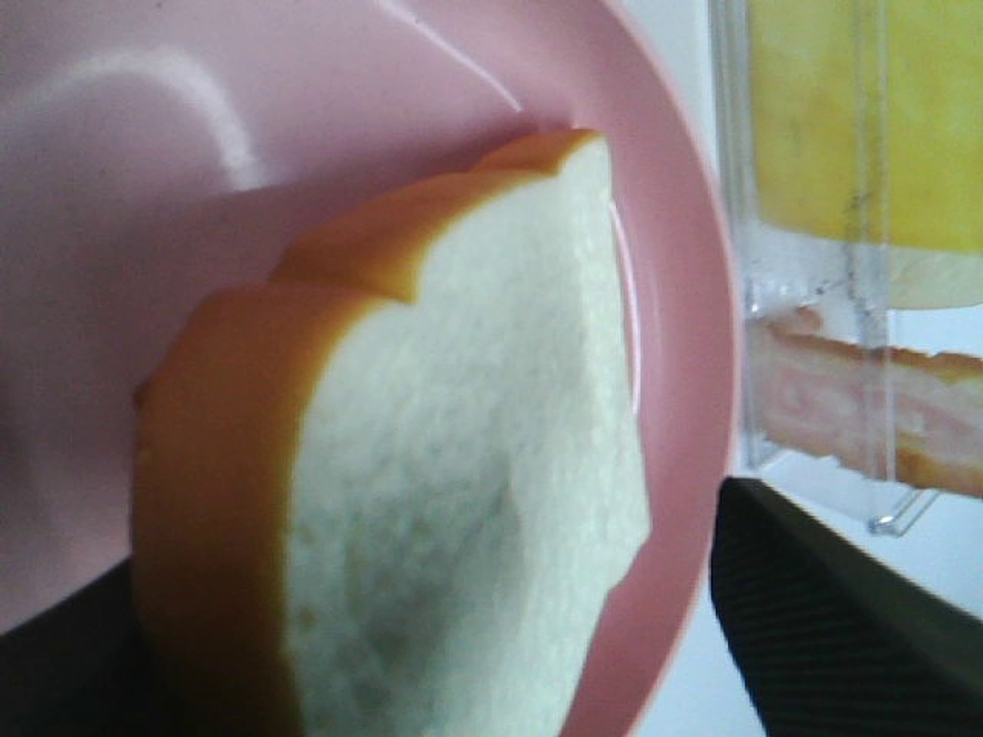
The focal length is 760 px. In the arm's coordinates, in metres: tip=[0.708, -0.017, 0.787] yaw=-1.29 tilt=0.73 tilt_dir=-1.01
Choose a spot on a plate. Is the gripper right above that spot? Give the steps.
Plate: pixel (178, 134)
Spot straight below the gripper: (327, 451)
Gap right in the image ≈ -0.027 m
Gap up in the image ≈ 0.063 m
Image right, in the arm's axes = (cos(yaw), sin(yaw)) = (cos(-1.29), sin(-1.29)) = (0.277, -0.961)
Image up, in the arm's axes = (-sin(yaw), cos(yaw)) = (0.961, 0.277)
Move = gap right × image right + gap up × image up = -0.027 × (0.277, -0.961) + 0.063 × (0.961, 0.277) = (0.053, 0.043) m
Target = tip + move = (0.708, -0.017) + (0.053, 0.043) = (0.761, 0.026) m
Distance to move = √(0.053² + 0.043²) = 0.068 m
Lined up (within 0.02 m)? 0.068 ≥ 0.02, so no
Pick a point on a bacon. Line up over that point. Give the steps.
Bacon: pixel (896, 413)
Spot straight below the gripper: (327, 451)
Gap right in the image ≈ 0.161 m
Gap up in the image ≈ -0.008 m, after correcting for the viewing angle (in raw pixels, the point is above the landing spot)
Image right, in the arm's axes = (cos(yaw), sin(yaw)) = (cos(-1.29), sin(-1.29)) = (0.277, -0.961)
Image up, in the arm's axes = (-sin(yaw), cos(yaw)) = (0.961, 0.277)
Move = gap right × image right + gap up × image up = 0.161 × (0.277, -0.961) + (-0.008) × (0.961, 0.277) = (0.037, -0.157) m
Target = tip + move = (0.708, -0.017) + (0.037, -0.157) = (0.745, -0.174) m
Distance to move = √(0.037² + (-0.157)²) = 0.161 m
Already lined up (within 0.02 m)? 0.161 ≥ 0.02, so no
